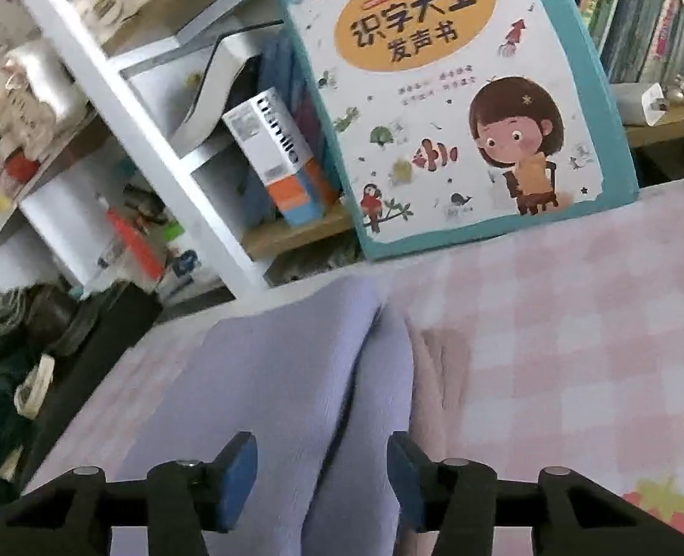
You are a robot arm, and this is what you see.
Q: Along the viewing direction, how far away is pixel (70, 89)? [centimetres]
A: The camera is 47 cm from pixel (70, 89).
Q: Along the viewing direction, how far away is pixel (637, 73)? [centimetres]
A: The camera is 33 cm from pixel (637, 73).
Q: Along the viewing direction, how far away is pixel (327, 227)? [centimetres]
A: The camera is 47 cm from pixel (327, 227).
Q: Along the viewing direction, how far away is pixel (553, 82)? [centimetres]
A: The camera is 30 cm from pixel (553, 82).
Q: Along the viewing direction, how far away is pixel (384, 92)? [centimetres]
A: The camera is 37 cm from pixel (384, 92).
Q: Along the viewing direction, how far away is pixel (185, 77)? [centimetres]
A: The camera is 56 cm from pixel (185, 77).
